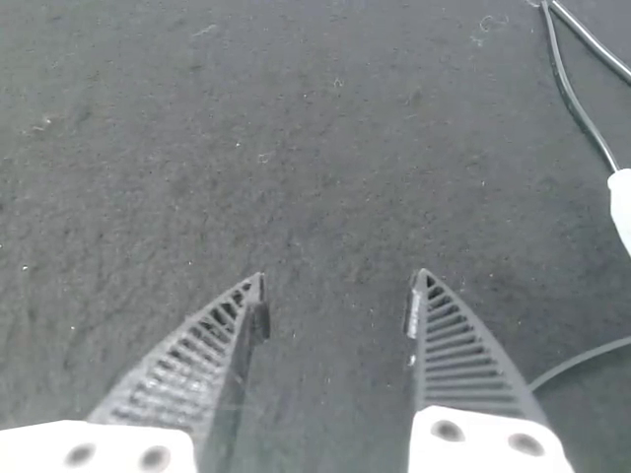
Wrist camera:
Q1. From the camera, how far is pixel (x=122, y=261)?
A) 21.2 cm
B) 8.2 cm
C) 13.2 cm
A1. A)

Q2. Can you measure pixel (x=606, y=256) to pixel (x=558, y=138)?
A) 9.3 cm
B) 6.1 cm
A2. B)

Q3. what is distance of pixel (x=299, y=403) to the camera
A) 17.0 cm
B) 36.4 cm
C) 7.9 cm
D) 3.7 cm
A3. A)

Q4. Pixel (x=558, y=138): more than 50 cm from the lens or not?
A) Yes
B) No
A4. B)

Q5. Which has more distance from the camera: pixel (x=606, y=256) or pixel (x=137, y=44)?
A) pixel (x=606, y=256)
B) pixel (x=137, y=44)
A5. B)

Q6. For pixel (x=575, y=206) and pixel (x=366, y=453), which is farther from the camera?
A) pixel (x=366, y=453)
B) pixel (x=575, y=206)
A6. B)

